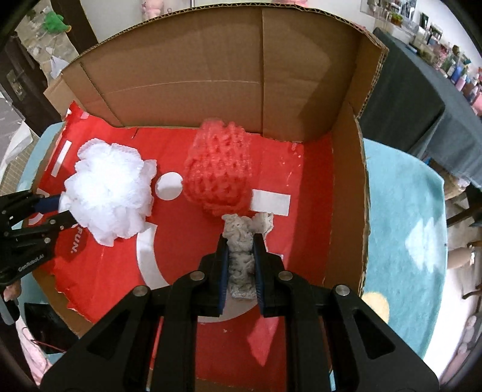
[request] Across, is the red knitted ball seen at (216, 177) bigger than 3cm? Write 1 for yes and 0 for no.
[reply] 1
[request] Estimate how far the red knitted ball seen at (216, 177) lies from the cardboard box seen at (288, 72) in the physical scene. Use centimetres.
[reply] 9.9cm.
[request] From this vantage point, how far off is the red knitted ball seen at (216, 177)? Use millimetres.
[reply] 132mm.
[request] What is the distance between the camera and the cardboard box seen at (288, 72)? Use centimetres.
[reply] 11.9cm.
